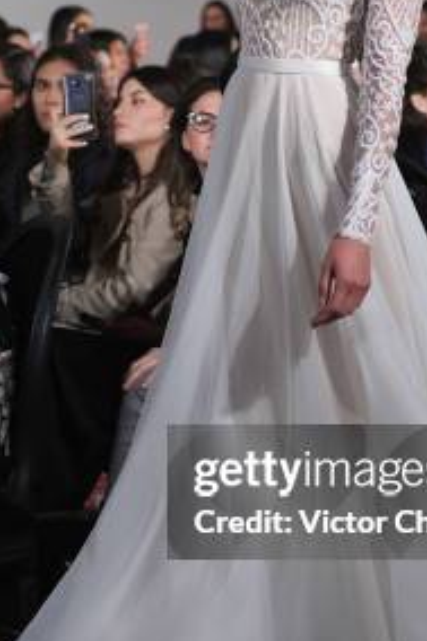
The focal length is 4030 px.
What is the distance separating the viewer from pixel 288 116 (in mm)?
5365

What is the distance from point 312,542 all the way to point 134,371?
1779mm

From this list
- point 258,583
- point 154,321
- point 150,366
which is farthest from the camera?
point 154,321

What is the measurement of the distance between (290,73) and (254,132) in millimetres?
94

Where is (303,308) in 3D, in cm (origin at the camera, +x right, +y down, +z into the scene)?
(12, -2, 534)

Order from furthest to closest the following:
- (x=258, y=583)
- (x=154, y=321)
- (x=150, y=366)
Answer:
(x=154, y=321) → (x=150, y=366) → (x=258, y=583)

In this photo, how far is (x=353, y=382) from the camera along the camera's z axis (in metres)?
5.33

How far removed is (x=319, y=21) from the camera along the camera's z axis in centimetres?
530

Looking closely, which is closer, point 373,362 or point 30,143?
point 373,362

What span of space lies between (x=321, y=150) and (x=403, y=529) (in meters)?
0.51

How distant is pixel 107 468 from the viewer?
26.3 feet

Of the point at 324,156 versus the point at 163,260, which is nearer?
the point at 324,156

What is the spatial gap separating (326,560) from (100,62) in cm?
752

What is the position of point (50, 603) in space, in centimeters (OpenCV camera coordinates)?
(-22, 38, 544)

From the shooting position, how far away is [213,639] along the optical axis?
519 centimetres

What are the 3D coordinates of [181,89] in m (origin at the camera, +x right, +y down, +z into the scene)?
(-0.08, -0.57, 9.91)

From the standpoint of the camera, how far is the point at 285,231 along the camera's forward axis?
17.5 ft

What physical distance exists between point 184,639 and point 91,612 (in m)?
0.15

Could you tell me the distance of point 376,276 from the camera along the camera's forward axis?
212 inches

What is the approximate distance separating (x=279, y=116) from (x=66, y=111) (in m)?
3.72

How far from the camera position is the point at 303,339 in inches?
210

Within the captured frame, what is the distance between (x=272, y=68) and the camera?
17.6 feet
